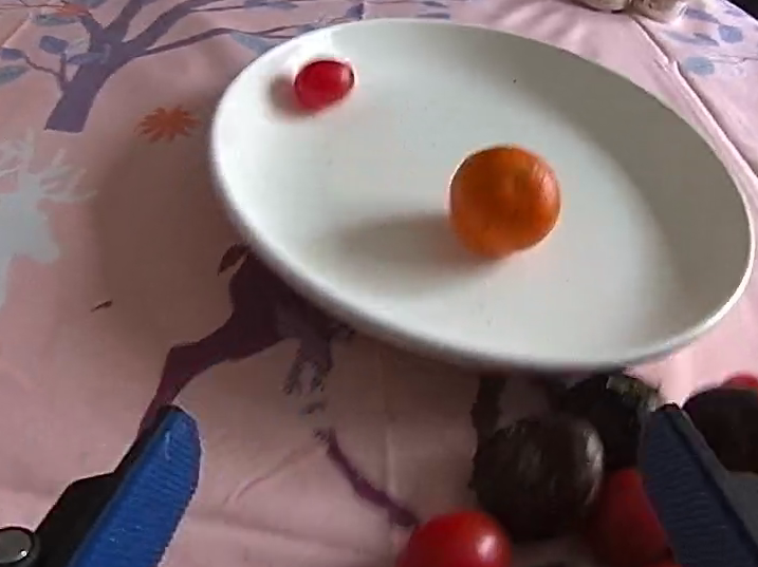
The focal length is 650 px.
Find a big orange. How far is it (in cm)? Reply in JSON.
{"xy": [506, 201], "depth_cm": 26.6}
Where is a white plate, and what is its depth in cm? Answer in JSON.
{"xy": [341, 195], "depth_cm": 29.9}
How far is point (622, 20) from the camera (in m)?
0.564
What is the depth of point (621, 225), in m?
0.316
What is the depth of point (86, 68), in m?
0.364
